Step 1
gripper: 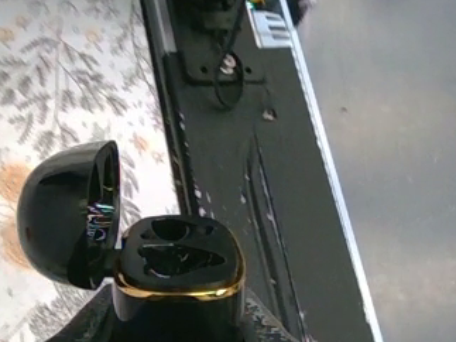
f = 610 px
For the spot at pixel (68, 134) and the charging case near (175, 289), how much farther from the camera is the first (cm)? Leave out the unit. 35.0
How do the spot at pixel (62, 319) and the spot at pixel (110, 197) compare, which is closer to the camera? spot at pixel (110, 197)
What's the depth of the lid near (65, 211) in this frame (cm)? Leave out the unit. 9.9
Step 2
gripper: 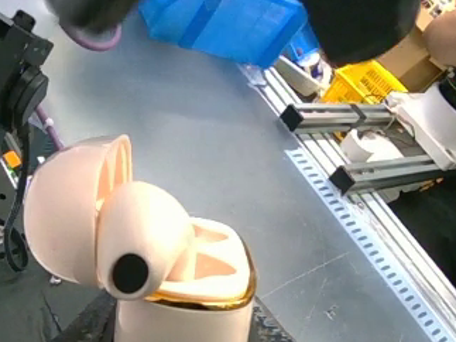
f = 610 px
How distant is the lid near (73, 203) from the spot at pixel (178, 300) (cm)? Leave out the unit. 2.2
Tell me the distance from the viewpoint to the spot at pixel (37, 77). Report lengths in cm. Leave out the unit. 40.2
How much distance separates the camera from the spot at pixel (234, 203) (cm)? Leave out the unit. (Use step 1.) 46.9
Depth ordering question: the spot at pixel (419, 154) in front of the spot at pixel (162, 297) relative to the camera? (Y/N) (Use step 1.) N
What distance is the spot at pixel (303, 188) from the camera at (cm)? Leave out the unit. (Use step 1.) 49.7
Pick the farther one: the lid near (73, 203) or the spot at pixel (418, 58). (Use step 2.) spot at pixel (418, 58)
